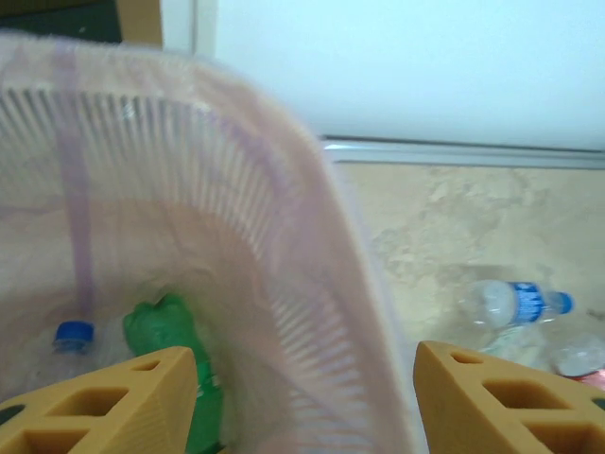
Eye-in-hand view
If the image centre were the origin and the x-axis pointed left, would the blue cap at (74,335)'s x value be negative or positive?
positive
Assuming grippers parked at each side edge of the image and the closer one picks things up, will the left gripper pick up the green bottle at (163,325)?
yes
To grab the blue cap at (74,335), should the operator jog the gripper to the right or left, as seen in the camera image?
left
